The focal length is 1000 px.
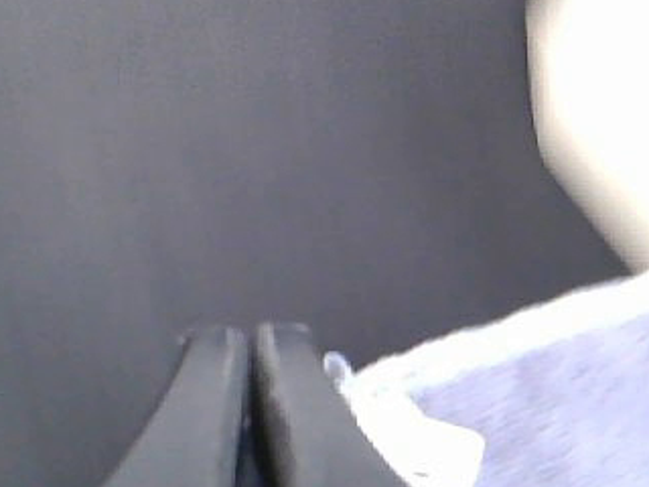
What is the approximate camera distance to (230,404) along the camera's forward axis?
9.8 centimetres

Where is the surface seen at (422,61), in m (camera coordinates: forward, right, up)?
(0.602, 0.059, 0.109)

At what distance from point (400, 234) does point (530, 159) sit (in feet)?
0.32

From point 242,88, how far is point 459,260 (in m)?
0.15

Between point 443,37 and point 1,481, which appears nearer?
point 1,481

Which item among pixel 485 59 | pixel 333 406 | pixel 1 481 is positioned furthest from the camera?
pixel 485 59

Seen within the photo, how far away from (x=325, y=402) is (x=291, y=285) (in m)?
0.42

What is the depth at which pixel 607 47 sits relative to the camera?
0.51 metres

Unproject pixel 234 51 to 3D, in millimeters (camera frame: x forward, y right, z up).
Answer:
(578, -53, 112)

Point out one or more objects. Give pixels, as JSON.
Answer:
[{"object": "small white tag", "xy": [441, 467]}]

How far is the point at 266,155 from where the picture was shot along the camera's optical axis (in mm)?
548

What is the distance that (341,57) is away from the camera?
591 millimetres

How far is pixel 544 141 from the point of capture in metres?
0.59

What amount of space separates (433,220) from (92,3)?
236 mm

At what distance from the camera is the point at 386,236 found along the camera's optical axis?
1.768 feet

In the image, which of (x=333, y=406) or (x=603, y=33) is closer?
(x=333, y=406)

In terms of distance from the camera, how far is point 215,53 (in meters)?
0.57

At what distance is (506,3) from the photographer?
63.9 centimetres
